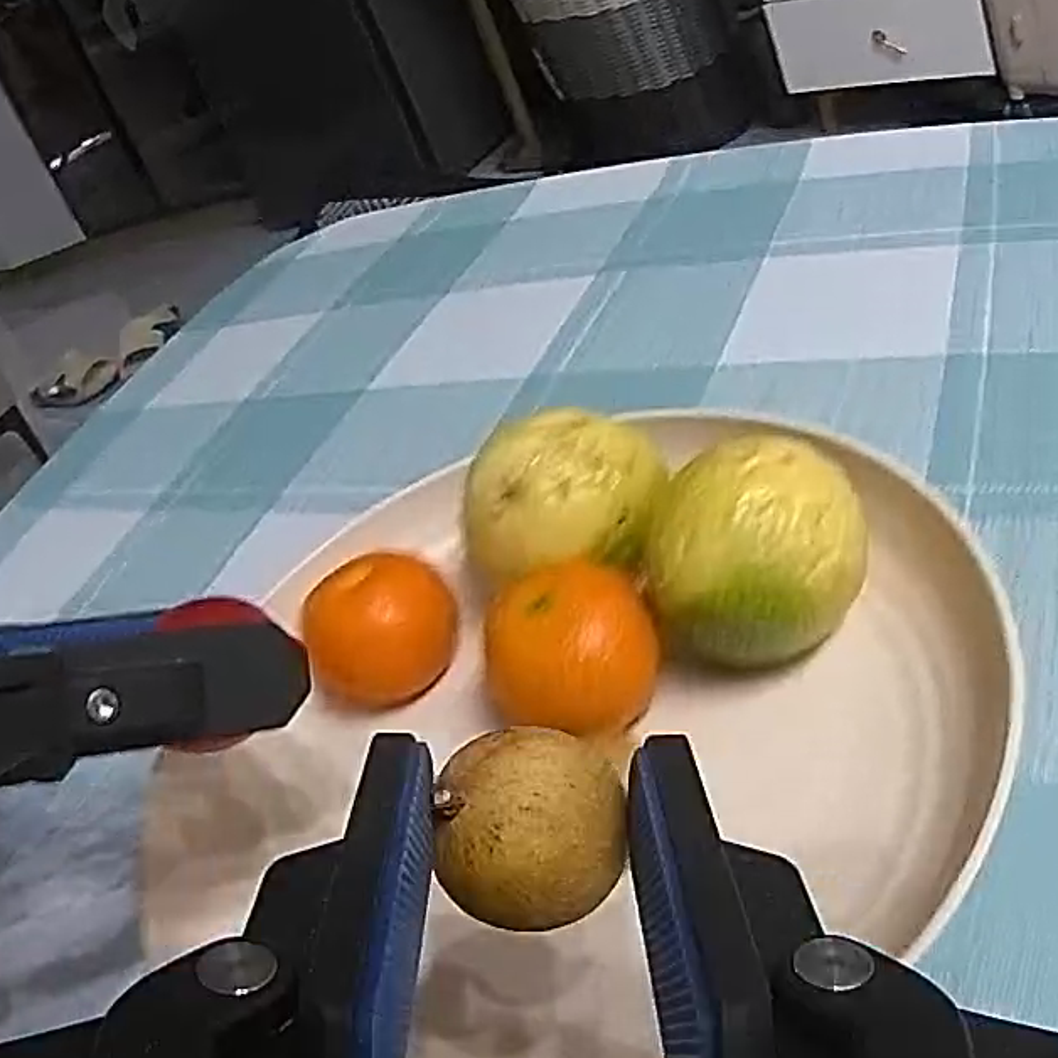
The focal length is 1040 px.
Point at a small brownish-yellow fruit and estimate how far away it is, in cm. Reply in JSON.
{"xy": [531, 828], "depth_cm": 11.7}
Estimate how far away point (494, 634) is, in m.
0.227
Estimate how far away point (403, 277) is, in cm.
50.3
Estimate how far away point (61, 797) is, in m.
0.289
